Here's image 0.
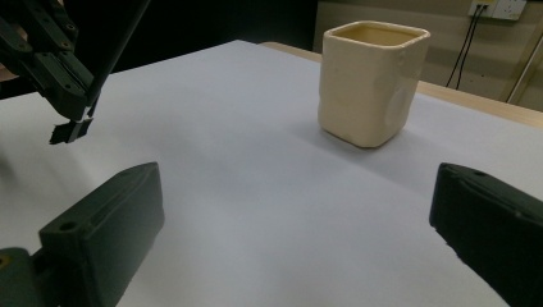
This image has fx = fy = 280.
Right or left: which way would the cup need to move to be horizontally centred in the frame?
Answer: left
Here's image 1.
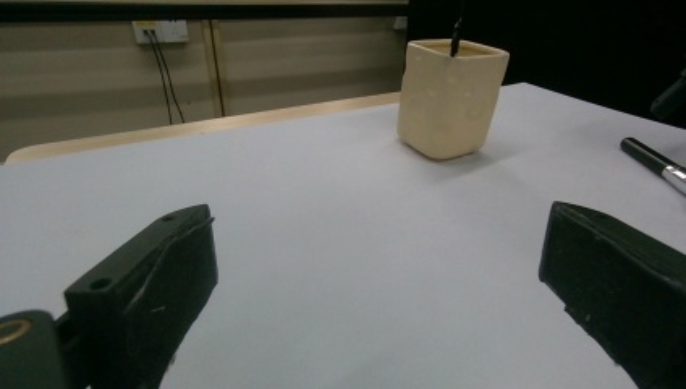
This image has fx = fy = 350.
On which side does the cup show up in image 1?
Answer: right
